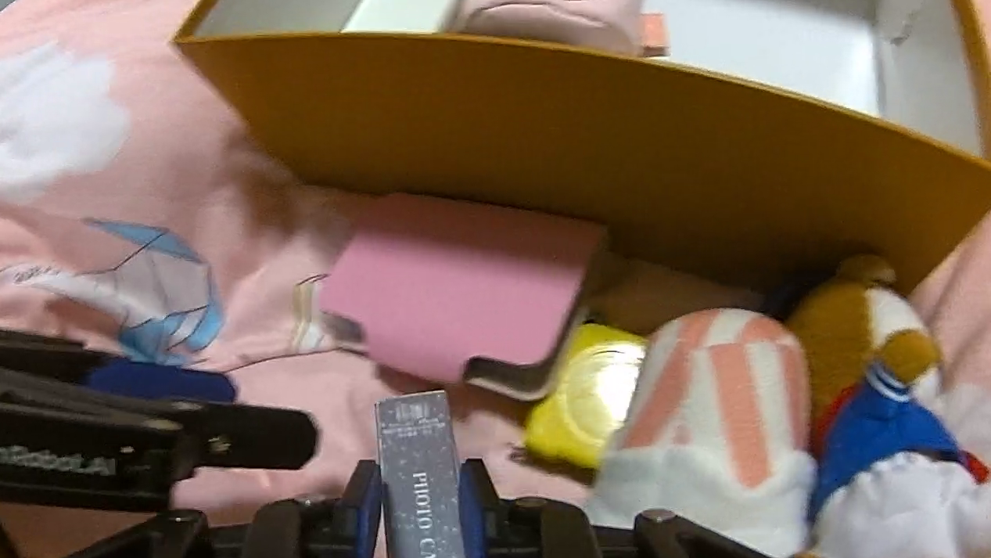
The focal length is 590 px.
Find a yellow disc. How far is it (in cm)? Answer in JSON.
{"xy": [589, 412], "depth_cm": 19.2}
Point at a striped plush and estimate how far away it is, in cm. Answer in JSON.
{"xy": [706, 428], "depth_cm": 13.1}
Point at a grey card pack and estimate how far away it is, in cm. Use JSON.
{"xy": [429, 514], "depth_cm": 13.1}
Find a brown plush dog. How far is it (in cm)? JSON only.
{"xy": [886, 405], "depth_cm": 10.9}
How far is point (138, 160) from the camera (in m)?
0.243
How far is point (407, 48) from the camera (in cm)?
16.2
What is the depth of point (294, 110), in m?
0.223
